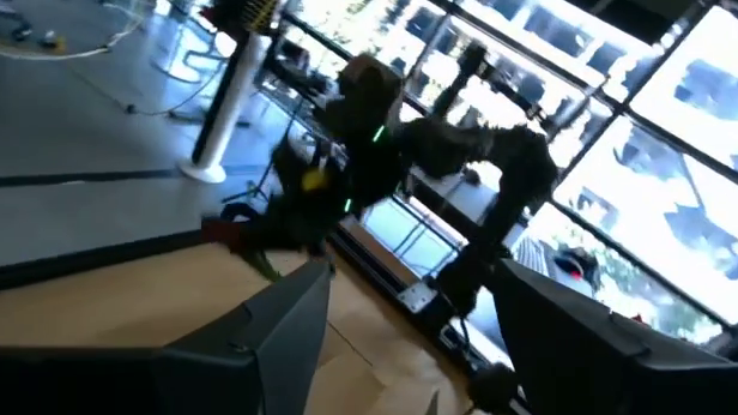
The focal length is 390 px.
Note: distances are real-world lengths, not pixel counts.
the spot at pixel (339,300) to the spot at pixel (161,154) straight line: 2.07 meters
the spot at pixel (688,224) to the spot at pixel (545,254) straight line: 2.21 meters
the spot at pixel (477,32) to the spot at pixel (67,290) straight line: 3.48 meters
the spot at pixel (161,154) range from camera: 2.34 meters
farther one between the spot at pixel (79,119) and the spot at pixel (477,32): the spot at pixel (477,32)
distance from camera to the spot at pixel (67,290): 0.46 meters
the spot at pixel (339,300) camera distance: 0.73 meters
